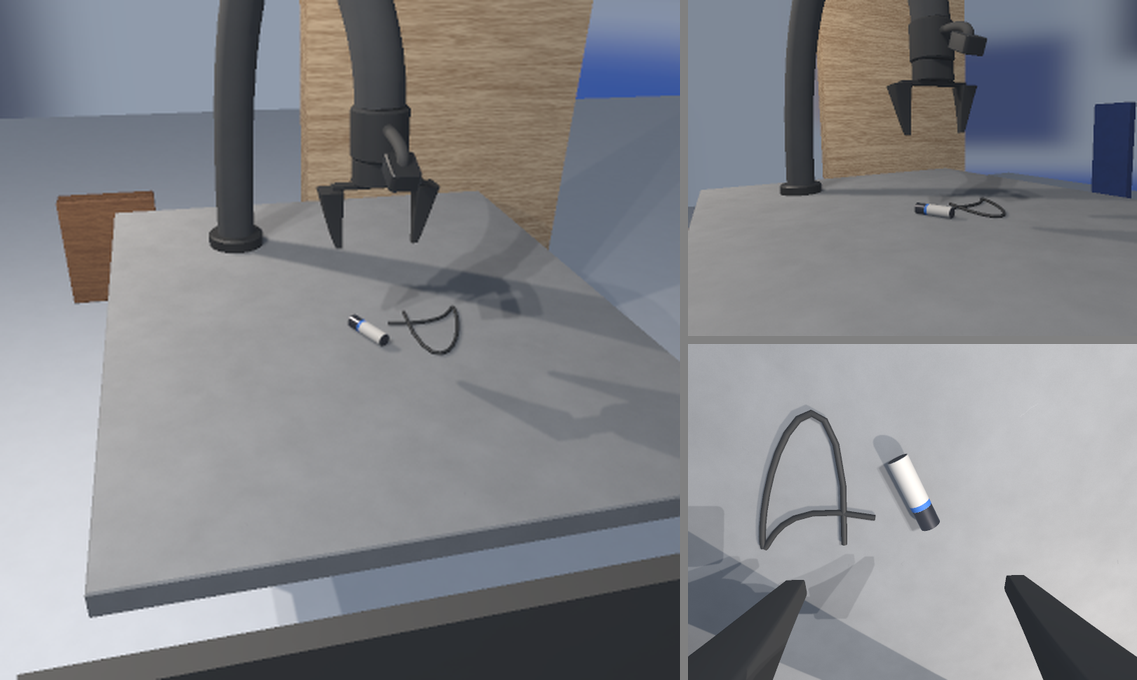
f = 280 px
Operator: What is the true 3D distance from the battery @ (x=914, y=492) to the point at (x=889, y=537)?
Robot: approx. 2.3 in
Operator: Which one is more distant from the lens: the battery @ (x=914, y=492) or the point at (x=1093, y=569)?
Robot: the point at (x=1093, y=569)
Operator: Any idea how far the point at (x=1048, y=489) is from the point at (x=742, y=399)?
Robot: approx. 10.2 in
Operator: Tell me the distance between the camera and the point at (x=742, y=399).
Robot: approx. 8.4 in
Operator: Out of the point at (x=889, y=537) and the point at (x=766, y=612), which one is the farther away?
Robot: the point at (x=889, y=537)
